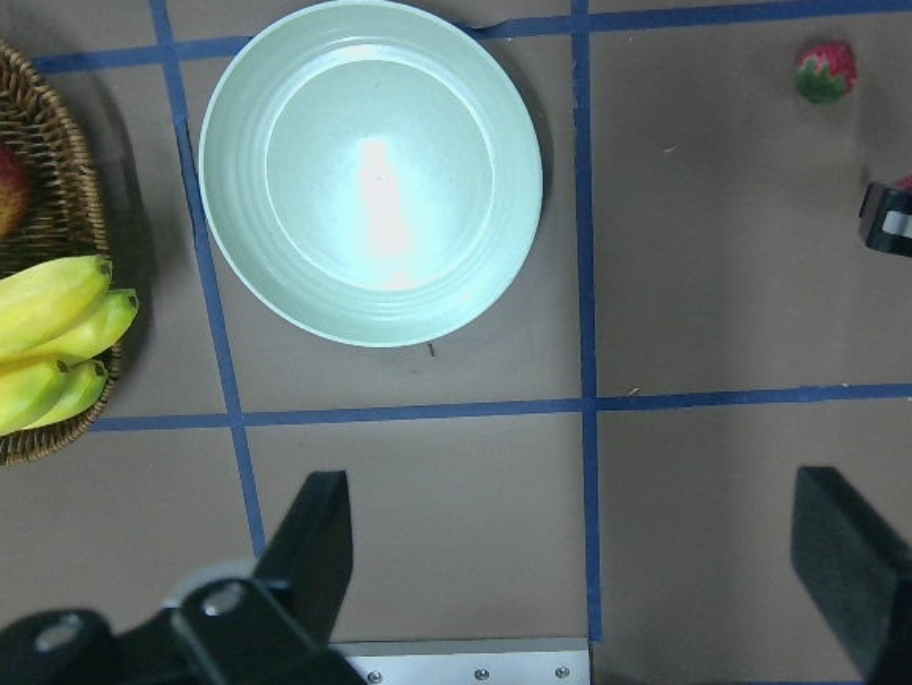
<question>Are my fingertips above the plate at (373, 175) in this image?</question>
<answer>No.</answer>
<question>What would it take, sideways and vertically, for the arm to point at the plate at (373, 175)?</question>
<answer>Left 104 millimeters, up 55 millimeters.</answer>
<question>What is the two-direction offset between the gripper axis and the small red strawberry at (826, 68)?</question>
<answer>Right 147 millimeters, up 113 millimeters.</answer>
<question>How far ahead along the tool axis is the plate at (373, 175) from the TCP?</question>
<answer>295 millimeters.</answer>
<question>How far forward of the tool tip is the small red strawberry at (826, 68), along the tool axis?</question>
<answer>266 millimeters.</answer>
